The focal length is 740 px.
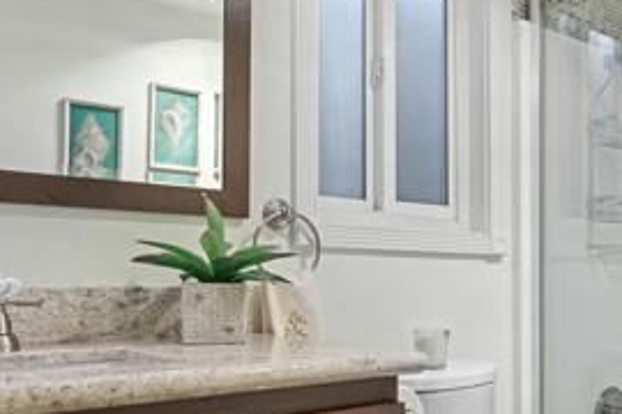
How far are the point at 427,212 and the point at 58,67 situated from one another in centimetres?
102

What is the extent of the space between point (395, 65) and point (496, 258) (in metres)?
0.62

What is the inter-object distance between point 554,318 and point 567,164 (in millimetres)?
473

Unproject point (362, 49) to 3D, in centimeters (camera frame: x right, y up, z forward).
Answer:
(15, 42, 206)

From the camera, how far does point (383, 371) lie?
102 cm

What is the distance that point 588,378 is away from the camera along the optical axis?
81.4 inches

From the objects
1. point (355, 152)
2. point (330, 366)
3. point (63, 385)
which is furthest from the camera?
point (355, 152)

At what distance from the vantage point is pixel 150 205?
5.03ft

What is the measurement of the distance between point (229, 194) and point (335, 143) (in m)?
0.45

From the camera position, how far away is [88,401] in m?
0.79

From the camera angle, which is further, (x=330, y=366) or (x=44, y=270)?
(x=44, y=270)

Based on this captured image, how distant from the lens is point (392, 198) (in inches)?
79.4

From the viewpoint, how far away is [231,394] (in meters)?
0.90

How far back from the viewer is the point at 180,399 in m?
0.86

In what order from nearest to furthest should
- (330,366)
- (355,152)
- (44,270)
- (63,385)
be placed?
(63,385)
(330,366)
(44,270)
(355,152)

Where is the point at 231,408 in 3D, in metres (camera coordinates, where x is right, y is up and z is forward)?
(-0.10, -0.25, 0.90)

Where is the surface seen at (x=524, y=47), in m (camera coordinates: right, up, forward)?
(0.64, 0.47, 2.22)

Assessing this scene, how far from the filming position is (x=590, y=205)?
216 cm

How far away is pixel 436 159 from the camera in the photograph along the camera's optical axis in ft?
7.03

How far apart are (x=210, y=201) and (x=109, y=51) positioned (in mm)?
335

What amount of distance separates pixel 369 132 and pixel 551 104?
2.02 feet

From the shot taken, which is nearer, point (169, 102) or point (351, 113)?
point (169, 102)

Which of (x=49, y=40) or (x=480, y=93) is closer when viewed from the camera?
(x=49, y=40)
